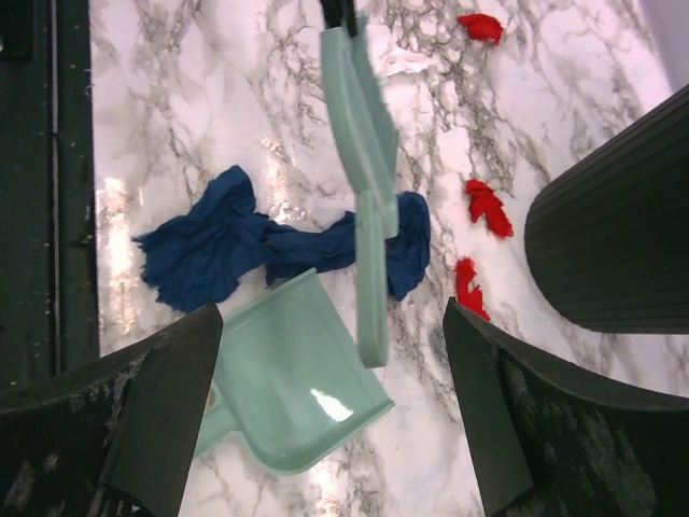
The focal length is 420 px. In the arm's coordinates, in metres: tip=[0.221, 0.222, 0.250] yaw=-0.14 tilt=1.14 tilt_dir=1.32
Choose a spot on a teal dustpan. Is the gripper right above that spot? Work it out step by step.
Teal dustpan: pixel (295, 392)
Going straight down, the gripper lands at: (277, 349)
Error right in the image: about 0.017 m
Error up in the image: about -0.036 m
Image right, in the arm's axes = (cos(yaw), sin(yaw)) = (cos(-0.14), sin(-0.14)) = (0.990, -0.140)
Image up, in the arm's axes = (-sin(yaw), cos(yaw)) = (0.140, 0.990)
Move = error right * image right + error up * image up = 0.017 * (0.990, -0.140) + (-0.036) * (0.140, 0.990) = (0.012, -0.038) m
Goal = tip + move = (0.221, 0.222) + (0.012, -0.038) = (0.233, 0.184) m
Distance to move = sqrt(0.012^2 + (-0.038)^2) = 0.040 m
Lined up (within 0.02 m)? 0.040 >= 0.02, so no
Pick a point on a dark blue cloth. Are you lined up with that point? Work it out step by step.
Dark blue cloth: pixel (199, 253)
Going straight down, the gripper lands at: (277, 349)
Error right in the image: about -0.070 m
Error up in the image: about 0.080 m
Image right, in the arm's axes = (cos(yaw), sin(yaw)) = (cos(-0.14), sin(-0.14)) = (0.990, -0.140)
Image up, in the arm's axes = (-sin(yaw), cos(yaw)) = (0.140, 0.990)
Move = error right * image right + error up * image up = -0.070 * (0.990, -0.140) + 0.080 * (0.140, 0.990) = (-0.058, 0.089) m
Goal = tip + move = (0.221, 0.222) + (-0.058, 0.089) = (0.163, 0.311) m
Distance to move = sqrt((-0.058)^2 + 0.089^2) = 0.106 m
Lined up (within 0.02 m)? 0.106 >= 0.02, so no
